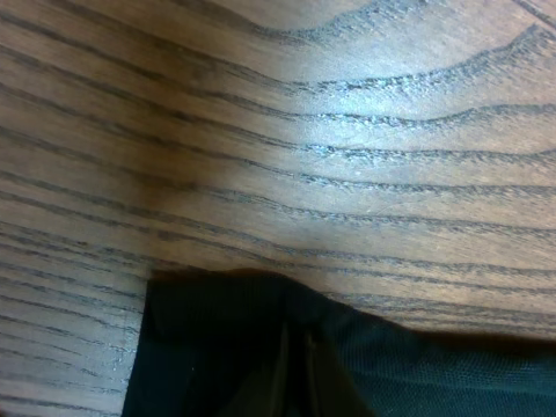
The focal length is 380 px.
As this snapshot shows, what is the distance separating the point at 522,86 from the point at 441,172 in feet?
0.094

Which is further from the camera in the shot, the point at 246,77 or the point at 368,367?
the point at 368,367

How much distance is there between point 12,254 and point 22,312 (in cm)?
1.5

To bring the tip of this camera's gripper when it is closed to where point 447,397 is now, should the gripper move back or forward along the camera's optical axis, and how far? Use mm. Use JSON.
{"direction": "forward", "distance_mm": 18}

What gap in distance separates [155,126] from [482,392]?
121 millimetres

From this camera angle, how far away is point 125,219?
8.9 centimetres

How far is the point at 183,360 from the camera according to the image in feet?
0.325

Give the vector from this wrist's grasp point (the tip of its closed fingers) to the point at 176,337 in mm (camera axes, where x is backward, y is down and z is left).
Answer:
(-1, -1, 30)

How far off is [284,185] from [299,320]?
36 millimetres

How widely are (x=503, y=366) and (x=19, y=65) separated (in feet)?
0.478

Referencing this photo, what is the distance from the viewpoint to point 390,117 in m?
0.088

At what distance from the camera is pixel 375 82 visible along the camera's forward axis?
3.37 inches

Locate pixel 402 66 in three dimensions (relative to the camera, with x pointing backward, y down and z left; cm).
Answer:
(-8.5, -3.3, -2.9)

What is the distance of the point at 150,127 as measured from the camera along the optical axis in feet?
0.275

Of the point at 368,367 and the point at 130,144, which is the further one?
the point at 368,367

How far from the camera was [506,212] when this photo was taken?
9.8 centimetres

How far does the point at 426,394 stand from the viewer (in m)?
0.111

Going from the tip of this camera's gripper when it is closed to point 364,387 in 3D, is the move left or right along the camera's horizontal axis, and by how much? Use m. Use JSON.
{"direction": "right", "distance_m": 0.021}

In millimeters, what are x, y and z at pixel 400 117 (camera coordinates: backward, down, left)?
(-88, -22, -29)

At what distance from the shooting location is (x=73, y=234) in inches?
3.49

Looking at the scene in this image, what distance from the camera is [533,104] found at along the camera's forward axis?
0.091 meters

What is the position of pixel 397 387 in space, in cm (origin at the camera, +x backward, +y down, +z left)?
(-10.9, 5.3, -3.5)

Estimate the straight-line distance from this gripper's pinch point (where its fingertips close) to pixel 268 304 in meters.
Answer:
0.012
